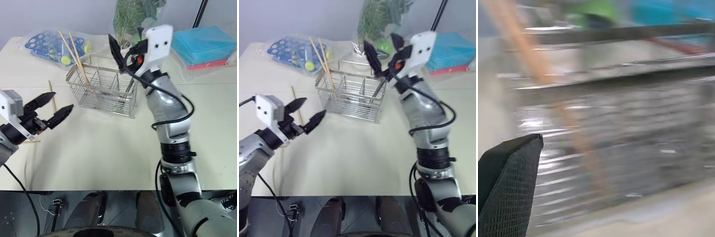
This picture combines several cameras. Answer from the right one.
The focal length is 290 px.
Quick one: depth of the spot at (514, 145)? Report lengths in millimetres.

83

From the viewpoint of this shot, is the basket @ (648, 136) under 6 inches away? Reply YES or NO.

NO

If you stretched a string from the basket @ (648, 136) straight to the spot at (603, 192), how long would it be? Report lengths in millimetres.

64

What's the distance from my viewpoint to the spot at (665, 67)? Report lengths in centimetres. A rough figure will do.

18

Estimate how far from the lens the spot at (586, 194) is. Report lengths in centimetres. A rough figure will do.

25

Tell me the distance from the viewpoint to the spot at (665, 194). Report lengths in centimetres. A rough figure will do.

27

